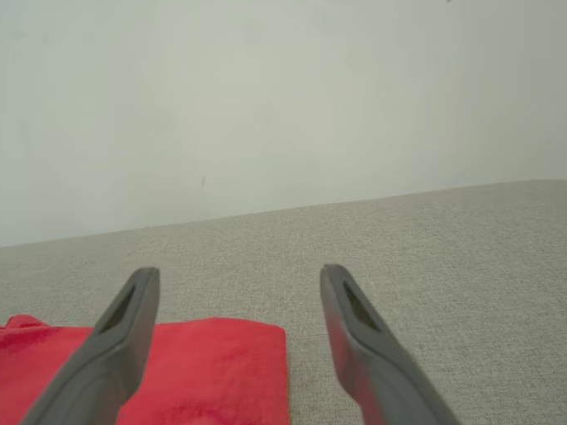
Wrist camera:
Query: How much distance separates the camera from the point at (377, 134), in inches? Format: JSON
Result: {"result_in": 25.2}
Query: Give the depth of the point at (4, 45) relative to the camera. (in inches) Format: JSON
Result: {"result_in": 23.8}
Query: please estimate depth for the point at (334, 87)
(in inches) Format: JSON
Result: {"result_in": 24.4}
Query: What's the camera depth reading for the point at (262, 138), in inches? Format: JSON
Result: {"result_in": 25.4}
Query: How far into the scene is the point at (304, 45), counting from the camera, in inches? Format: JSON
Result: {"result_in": 23.7}
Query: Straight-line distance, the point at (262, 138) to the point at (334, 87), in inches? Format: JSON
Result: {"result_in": 5.0}
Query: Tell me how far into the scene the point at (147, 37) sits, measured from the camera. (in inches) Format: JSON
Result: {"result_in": 23.6}
